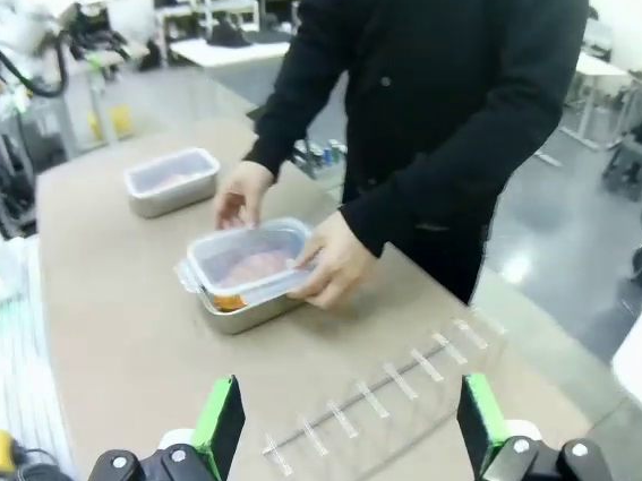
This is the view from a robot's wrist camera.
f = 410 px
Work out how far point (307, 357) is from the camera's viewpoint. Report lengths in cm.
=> 54.1
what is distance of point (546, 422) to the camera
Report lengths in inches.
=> 17.6
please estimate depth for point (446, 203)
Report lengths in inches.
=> 20.0
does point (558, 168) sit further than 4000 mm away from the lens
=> No
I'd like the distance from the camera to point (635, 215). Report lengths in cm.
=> 245.4
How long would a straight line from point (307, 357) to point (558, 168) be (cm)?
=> 318.9
